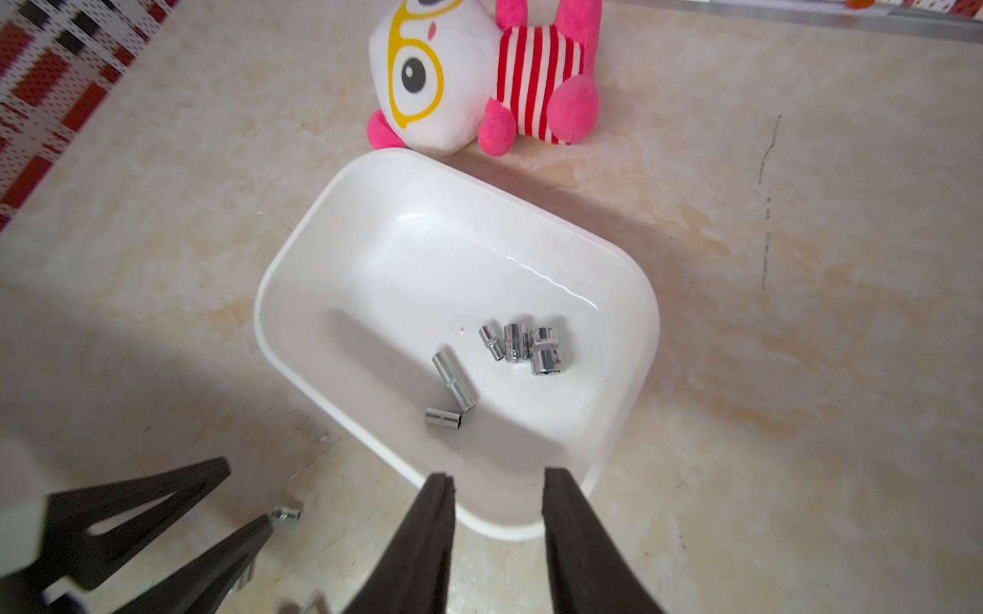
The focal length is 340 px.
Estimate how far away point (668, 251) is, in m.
0.265
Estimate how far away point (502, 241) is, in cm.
27.0
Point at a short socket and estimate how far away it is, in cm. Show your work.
Location: (444, 417)
Edge pixels: (425, 414), (461, 421)
Apparent size = √((461 − 425)² + (421 − 414)²) = 37 px
Physical size ≈ 2.8 cm
Distance = focal length × physical size ÷ apparent size = 340 × 2.8 ÷ 37 = 25.7 cm
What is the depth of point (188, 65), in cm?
44.2
